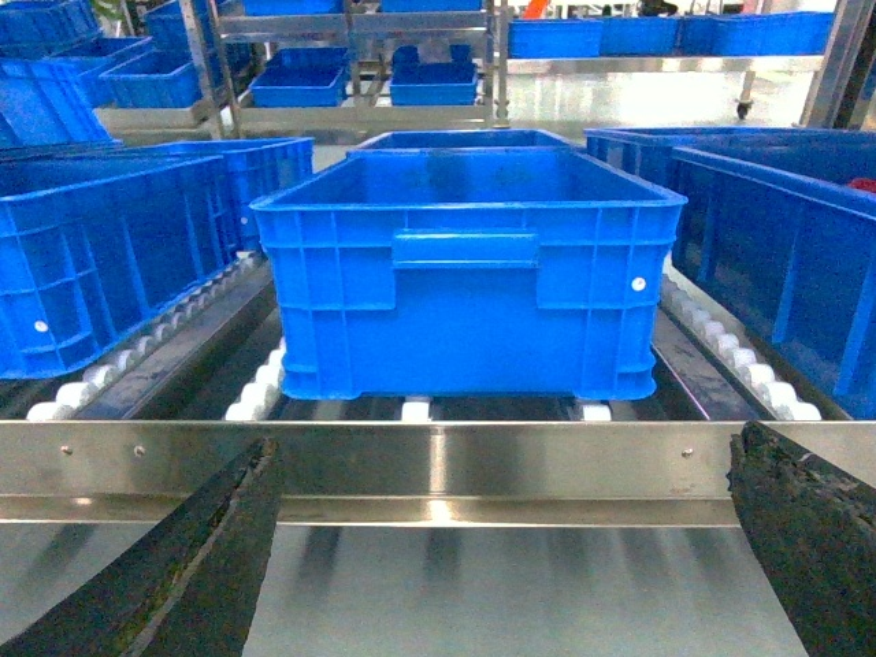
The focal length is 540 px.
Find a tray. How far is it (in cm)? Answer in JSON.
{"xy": [466, 273], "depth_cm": 40.2}
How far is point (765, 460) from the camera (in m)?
0.09
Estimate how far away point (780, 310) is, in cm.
51.3
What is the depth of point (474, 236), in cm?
37.9
